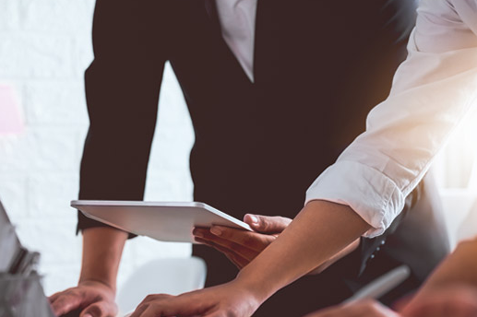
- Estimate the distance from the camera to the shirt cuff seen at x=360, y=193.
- About 1.23 meters.
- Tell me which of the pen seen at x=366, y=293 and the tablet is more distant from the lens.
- The tablet lies farther out.
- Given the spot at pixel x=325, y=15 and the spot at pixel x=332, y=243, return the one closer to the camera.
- The spot at pixel x=332, y=243 is closer.
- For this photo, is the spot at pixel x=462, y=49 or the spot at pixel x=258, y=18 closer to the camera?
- Should be the spot at pixel x=462, y=49.
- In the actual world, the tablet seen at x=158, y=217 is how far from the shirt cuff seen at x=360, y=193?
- 0.22 meters or so.
